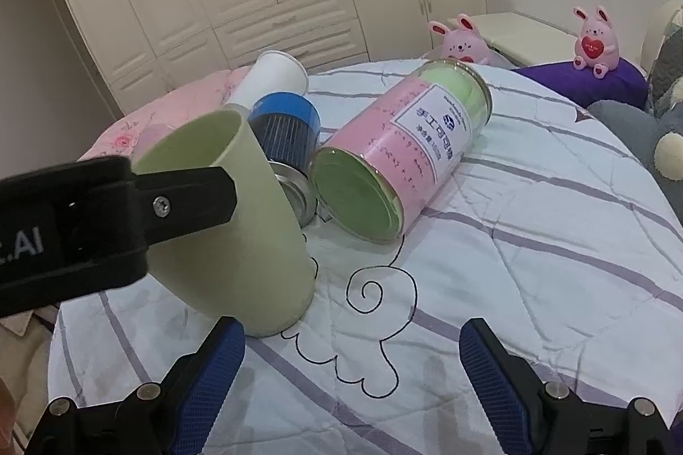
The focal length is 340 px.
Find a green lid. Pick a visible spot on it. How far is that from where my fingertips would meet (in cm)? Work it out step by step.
Where the fingertips would meet: at (353, 328), depth: about 12.9 cm
Green lid: at (357, 196), depth: about 18.0 cm
Ahead = object depth - fingertip depth = 18.0 - 12.9 = 5.1 cm
Right of the fingertips: about 0.2 cm
Down from the fingertips: about -5.7 cm
Total distance = sqrt(ahead^2 + right^2 + down^2) = sqrt(5.1^2 + 0.2^2 + (-5.7)^2) = 7.7 cm
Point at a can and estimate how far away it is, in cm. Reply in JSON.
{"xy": [379, 171], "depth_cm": 15.8}
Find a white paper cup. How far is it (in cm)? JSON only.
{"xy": [274, 71], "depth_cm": 32.9}
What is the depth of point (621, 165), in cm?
18.8
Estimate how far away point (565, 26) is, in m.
1.018
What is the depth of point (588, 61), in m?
0.548
